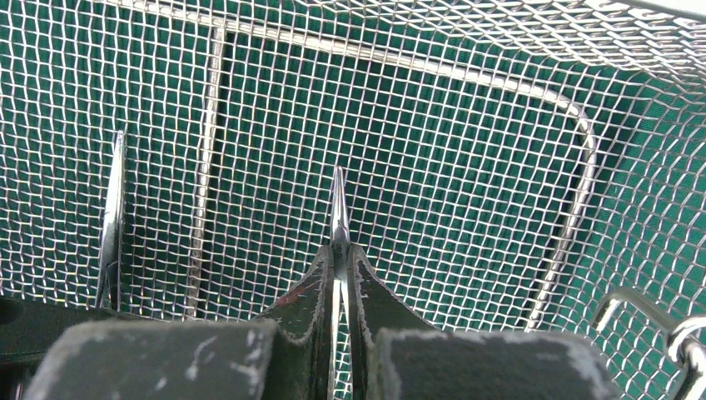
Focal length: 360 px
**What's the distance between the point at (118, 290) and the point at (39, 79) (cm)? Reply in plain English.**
distance from the point at (118, 290) to the point at (39, 79) is roughly 9.3 centimetres

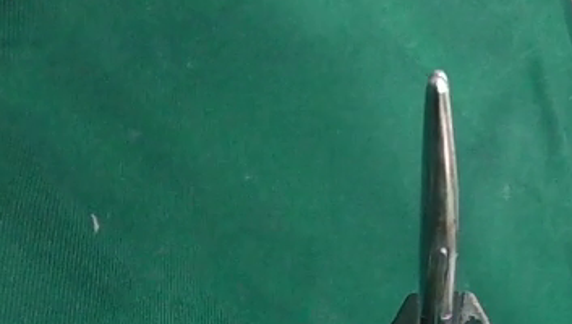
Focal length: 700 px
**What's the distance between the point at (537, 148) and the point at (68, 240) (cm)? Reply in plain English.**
distance from the point at (537, 148) to the point at (68, 240) is roughly 27.3 centimetres

